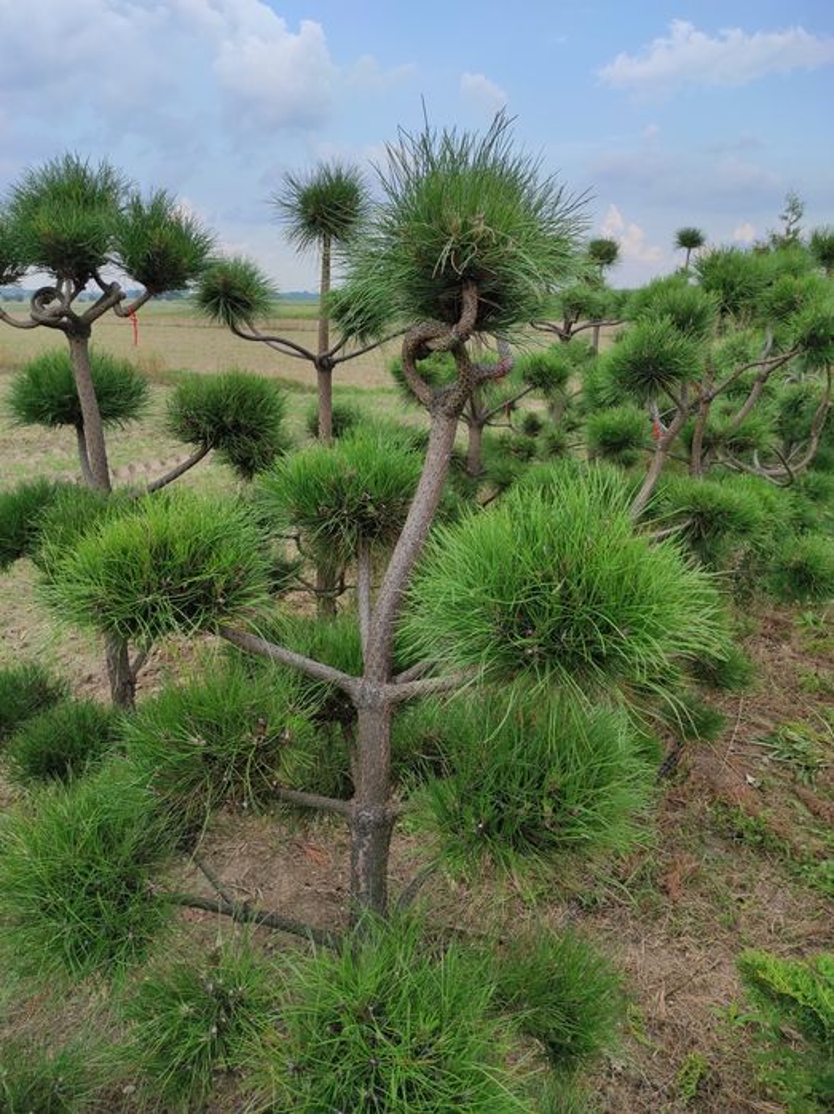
Going straight from the forked trunk at pixel (372, 811) to the tree branch at pixel (257, 918) covers 0.39 m.
The distance between the lens and pixel (85, 271) is 2.74 m.
Comparing pixel (493, 764) and the tree branch at pixel (257, 918), the smaller distance from the camera belongs to pixel (493, 764).
The forked trunk at pixel (372, 811) lies at roughly 1.97 m from the camera.
The camera sees pixel (579, 560) at a depth of 1.44 m.
The distance from the camera to pixel (460, 843) is 1.72 m.
